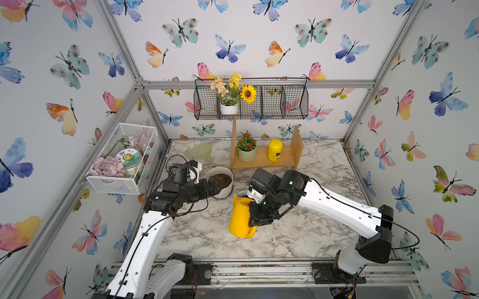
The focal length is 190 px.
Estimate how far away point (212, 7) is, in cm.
73.1
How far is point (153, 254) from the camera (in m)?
0.440
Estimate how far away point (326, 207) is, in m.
0.455
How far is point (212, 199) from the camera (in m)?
0.964
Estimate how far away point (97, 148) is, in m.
0.656
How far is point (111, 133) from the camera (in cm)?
70.3
